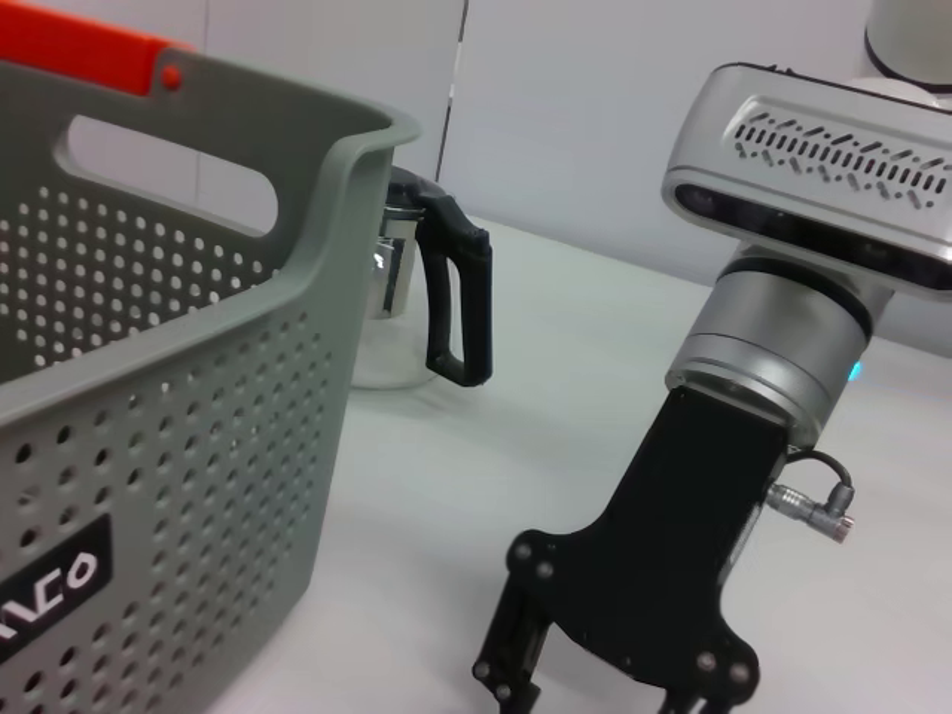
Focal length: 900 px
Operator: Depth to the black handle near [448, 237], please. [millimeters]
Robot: That's 495 millimeters.
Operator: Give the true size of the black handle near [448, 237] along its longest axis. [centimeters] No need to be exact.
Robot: It comes to about 11 centimeters.
